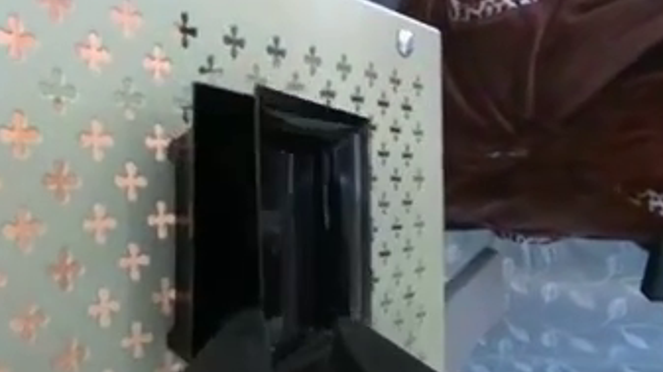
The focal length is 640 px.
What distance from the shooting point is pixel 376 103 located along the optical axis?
8.05 inches

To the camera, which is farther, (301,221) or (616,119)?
(616,119)

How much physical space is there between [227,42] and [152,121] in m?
0.031

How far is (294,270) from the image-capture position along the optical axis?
0.143 meters

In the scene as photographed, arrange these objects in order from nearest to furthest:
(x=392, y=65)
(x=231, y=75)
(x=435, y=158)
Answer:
(x=231, y=75) < (x=392, y=65) < (x=435, y=158)

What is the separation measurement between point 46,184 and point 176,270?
3.4 cm

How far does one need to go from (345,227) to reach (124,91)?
0.204ft

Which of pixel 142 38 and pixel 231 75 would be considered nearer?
pixel 142 38

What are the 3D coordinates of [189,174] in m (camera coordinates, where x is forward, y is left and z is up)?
(0.121, 0.027, 0.002)

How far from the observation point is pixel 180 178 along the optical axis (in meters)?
0.130

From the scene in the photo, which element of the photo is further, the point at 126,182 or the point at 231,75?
the point at 231,75

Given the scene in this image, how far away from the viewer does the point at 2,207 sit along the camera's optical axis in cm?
9.6

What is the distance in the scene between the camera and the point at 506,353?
6.696 ft

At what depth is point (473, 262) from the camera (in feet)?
2.978

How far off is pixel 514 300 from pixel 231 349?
2.000m

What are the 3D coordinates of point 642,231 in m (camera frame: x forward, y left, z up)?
(0.728, -0.331, -0.050)

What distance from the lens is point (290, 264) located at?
0.465 ft

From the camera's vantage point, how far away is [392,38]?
0.215 meters

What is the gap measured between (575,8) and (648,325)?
133.8 centimetres

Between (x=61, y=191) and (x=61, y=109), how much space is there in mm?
14

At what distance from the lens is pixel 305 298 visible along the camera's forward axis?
0.146 meters

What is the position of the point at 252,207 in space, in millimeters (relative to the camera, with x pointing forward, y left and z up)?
(124, 16, -4)

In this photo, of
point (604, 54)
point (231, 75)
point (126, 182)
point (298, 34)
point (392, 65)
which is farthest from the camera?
point (604, 54)
